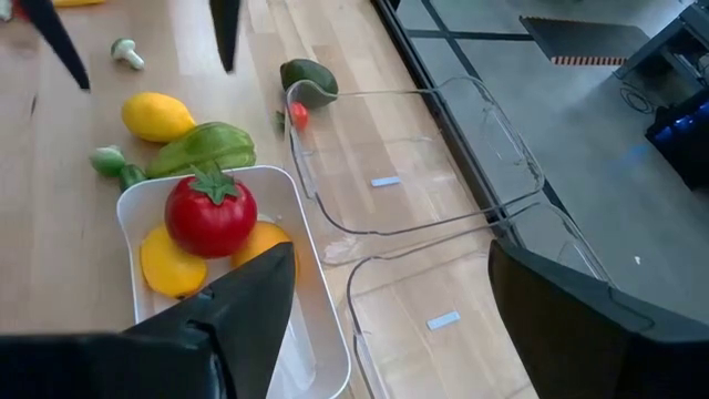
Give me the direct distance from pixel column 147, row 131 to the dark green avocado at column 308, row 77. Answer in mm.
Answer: About 193 millimetres
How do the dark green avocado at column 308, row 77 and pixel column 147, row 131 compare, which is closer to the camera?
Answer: Pixel column 147, row 131
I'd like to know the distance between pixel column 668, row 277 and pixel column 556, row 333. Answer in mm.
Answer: About 2356 millimetres
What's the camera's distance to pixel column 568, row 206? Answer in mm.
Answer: About 1852 millimetres
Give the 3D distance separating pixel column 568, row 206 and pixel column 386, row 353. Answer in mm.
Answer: About 1858 millimetres
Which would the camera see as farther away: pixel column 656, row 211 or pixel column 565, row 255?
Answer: Pixel column 656, row 211
